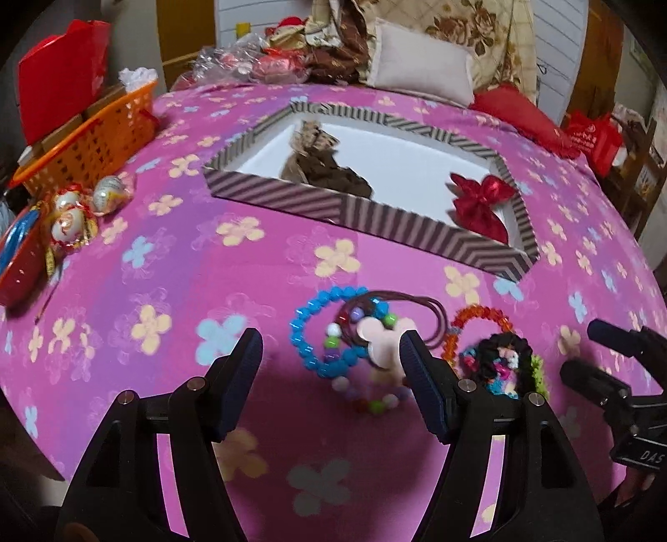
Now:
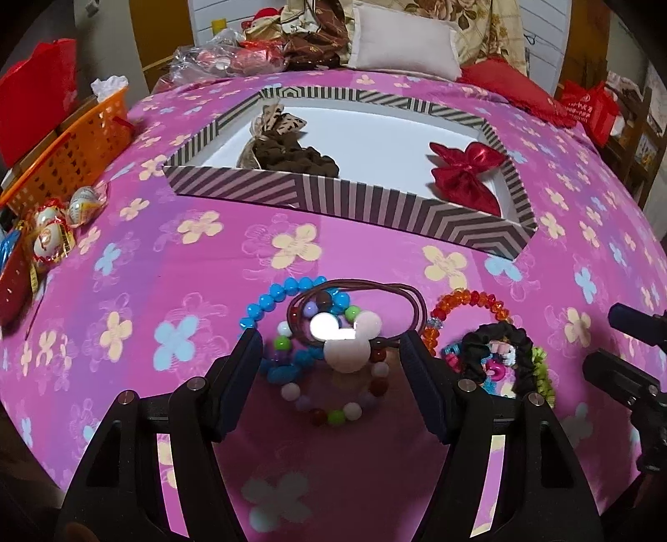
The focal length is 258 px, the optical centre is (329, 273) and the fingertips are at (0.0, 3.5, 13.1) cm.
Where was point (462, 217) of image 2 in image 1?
[478, 243]
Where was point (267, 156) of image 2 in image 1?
[311, 172]
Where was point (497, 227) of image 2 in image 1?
[506, 254]
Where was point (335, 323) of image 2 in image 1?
[380, 326]
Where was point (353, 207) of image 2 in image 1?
[388, 228]
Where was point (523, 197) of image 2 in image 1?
[528, 229]
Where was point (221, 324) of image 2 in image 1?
[269, 324]
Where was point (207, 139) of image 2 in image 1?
[244, 146]
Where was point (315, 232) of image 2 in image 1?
[353, 247]
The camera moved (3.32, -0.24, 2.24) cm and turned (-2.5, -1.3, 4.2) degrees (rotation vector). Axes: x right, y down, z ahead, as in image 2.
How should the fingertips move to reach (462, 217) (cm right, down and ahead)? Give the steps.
Same point in image 1: (478, 243)
Lens distortion: too large to triangulate
Depth by eye ≈ 15.5 cm
Right of the camera ≈ 8.9 cm
Down from the camera ≈ -3.8 cm
From the fingertips = (right, down, depth) - fingertips = (8.9, -3.8, 15.5) - (0.0, 3.5, 13.1) = (8.9, -7.3, 2.4) cm
Between the fingers? no
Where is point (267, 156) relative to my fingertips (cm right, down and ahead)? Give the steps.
Same point in image 1: (311, 172)
Lens distortion: too large to triangulate
Depth by eye ≈ 19.6 cm
Right of the camera ≈ -5.2 cm
Down from the camera ≈ -9.8 cm
From the fingertips = (right, down, depth) - fingertips = (-5.2, -9.8, 19.6) - (0.0, 3.5, 13.1) = (-5.2, -13.3, 6.5) cm
Between the fingers? no
